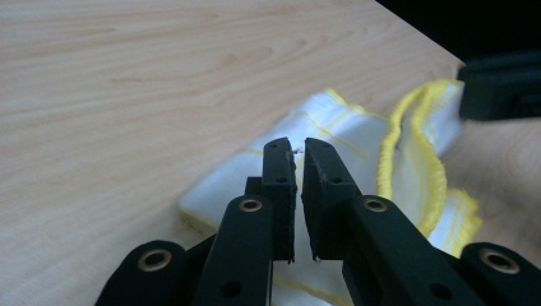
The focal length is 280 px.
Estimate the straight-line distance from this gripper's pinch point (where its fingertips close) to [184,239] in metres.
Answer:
0.065

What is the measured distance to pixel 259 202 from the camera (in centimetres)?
7.2

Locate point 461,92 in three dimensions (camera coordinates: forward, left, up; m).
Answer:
(0.135, -0.093, 0.030)

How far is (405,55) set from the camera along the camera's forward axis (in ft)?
1.106

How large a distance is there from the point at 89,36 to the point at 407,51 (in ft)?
1.115

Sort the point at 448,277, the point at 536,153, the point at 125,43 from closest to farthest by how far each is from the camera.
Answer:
the point at 448,277 < the point at 125,43 < the point at 536,153

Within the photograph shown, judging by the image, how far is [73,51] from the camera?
0.190 m

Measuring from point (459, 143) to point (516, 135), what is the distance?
94mm

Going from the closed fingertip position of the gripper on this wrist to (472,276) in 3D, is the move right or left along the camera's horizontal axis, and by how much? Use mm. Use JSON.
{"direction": "right", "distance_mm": 29}

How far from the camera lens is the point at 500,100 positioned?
0.127 metres

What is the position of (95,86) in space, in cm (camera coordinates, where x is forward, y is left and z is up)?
(17.7, 11.3, 4.3)

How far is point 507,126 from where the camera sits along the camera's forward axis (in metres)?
0.296

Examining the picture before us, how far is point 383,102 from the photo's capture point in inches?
10.17

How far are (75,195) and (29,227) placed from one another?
0.068 ft

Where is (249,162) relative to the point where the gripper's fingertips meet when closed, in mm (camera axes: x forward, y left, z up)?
(58, 23, 2)

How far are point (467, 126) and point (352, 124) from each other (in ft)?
0.472

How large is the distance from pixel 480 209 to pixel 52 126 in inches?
11.31

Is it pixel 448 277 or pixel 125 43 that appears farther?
pixel 125 43

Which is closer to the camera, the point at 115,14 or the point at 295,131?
the point at 295,131

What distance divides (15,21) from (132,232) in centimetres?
18.4

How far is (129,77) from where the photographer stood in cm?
19.0

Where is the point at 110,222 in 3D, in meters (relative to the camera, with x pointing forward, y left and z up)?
(0.130, 0.076, -0.033)

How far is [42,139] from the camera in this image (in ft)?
0.477

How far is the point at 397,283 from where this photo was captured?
4.6 centimetres

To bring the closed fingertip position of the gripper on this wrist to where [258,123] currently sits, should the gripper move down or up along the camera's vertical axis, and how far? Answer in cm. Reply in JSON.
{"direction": "up", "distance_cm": 2.9}

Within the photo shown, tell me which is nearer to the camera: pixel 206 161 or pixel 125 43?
pixel 206 161

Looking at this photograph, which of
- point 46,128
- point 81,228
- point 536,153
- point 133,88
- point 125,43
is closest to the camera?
point 81,228
